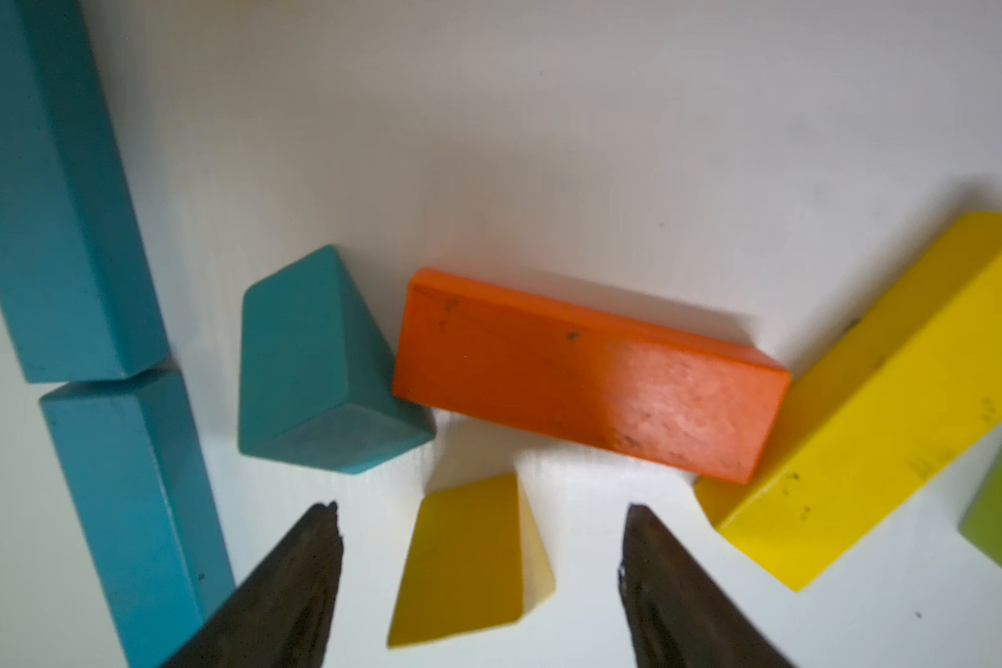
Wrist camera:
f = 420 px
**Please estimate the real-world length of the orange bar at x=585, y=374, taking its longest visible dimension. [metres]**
0.087

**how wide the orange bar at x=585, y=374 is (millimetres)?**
30

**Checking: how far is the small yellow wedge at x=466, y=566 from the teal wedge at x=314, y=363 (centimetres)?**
5.4

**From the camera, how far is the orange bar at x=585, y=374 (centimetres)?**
9.7

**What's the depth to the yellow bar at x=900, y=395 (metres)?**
0.093

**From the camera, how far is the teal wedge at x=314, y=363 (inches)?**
3.7

